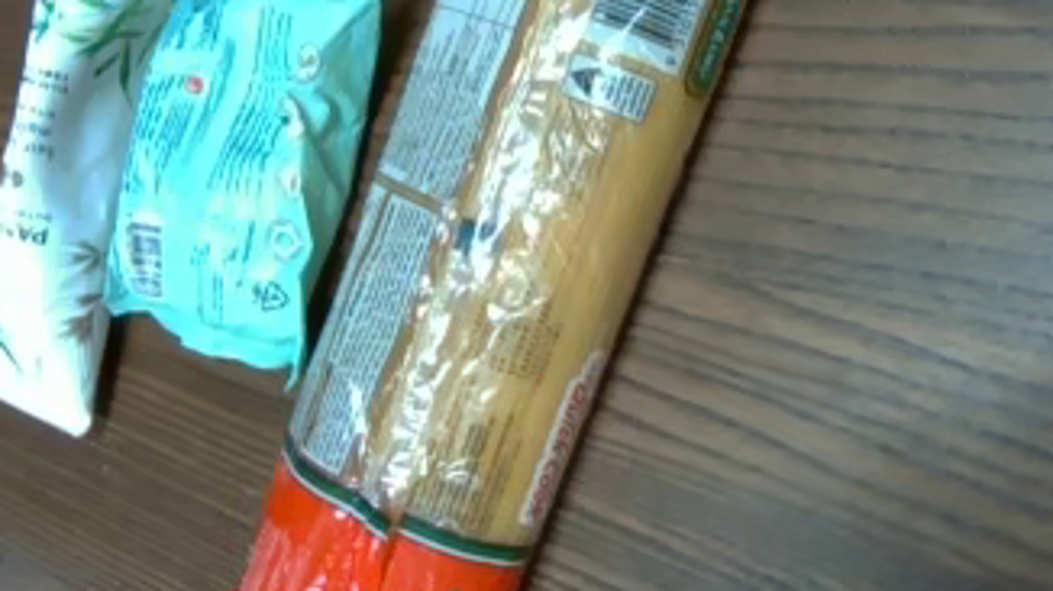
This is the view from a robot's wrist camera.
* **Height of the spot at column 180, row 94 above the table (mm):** 28
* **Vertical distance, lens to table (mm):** 269
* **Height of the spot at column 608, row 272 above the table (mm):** 21
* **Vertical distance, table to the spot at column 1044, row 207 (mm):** 0
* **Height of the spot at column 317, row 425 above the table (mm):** 39
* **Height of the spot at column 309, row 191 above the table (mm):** 21
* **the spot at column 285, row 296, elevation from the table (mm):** 19
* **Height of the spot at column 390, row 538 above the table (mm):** 37
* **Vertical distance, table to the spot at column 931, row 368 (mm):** 0
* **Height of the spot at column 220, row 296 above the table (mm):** 22
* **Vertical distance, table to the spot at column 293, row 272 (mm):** 20
